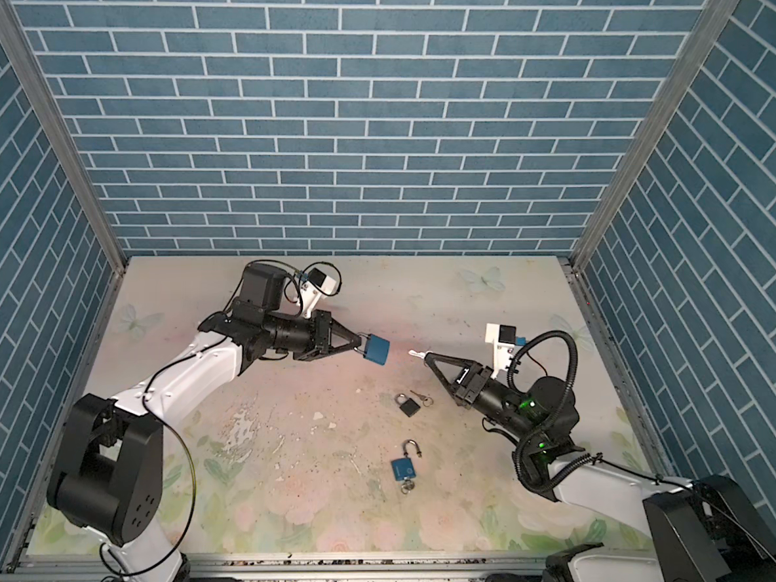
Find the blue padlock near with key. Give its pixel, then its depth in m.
(403, 468), 0.883 m
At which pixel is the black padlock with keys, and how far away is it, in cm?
(409, 406), 97.6 cm
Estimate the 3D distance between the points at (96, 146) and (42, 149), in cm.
10.3
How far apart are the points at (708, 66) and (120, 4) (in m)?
1.031
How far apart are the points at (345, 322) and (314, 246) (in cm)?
24.5
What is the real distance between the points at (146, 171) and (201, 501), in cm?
69.8
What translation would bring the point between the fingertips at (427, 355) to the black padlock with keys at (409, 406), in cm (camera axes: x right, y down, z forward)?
0.0, 12.1, 17.8
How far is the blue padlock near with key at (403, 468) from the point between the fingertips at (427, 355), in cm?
23.4
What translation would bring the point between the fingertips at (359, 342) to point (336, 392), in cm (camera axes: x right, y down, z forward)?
-3.7, 12.0, 18.6
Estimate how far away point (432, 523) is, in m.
0.838
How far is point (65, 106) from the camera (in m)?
0.948
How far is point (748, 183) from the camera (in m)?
0.776
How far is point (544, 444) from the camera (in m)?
0.682
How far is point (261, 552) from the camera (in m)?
0.814
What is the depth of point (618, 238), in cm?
112.3
